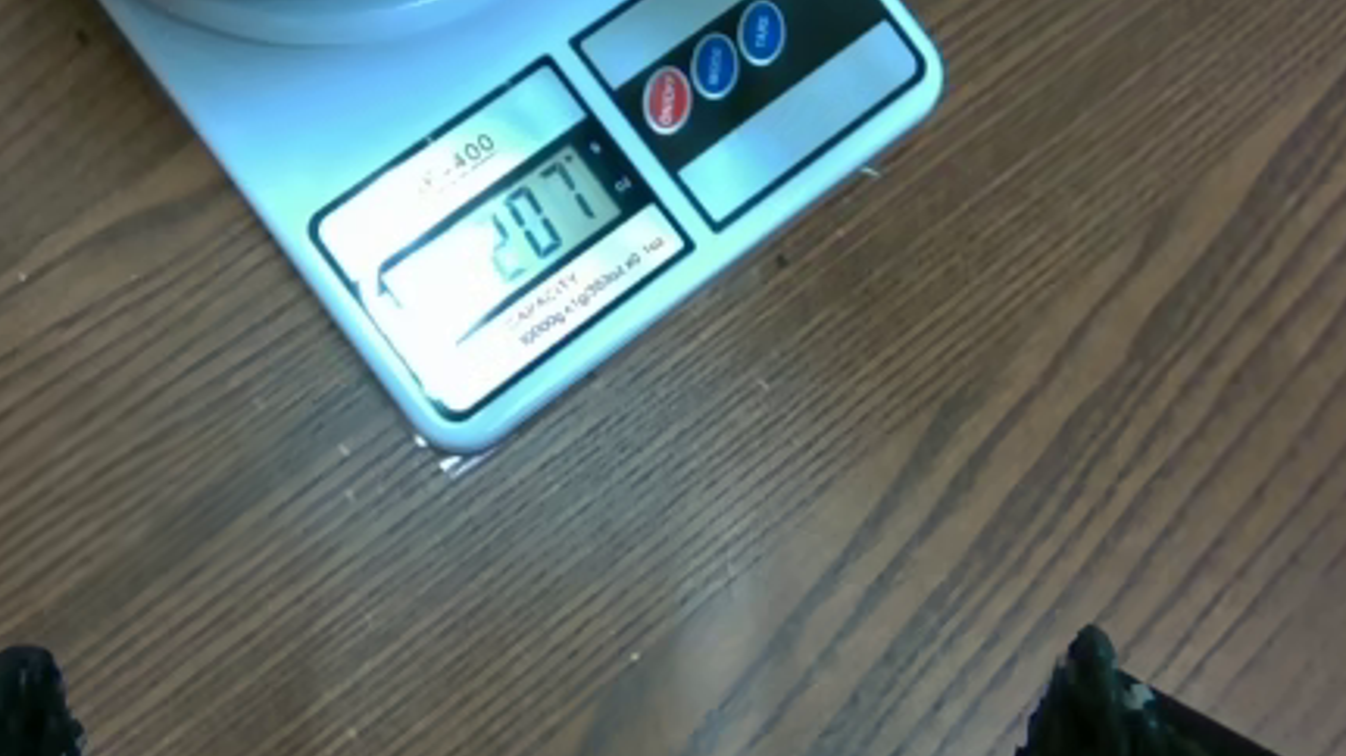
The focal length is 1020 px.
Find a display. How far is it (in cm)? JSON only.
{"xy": [529, 223], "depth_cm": 22.6}
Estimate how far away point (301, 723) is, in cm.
21.8
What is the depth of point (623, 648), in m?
0.224
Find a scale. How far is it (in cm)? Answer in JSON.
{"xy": [516, 129], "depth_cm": 22.8}
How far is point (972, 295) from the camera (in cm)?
24.5
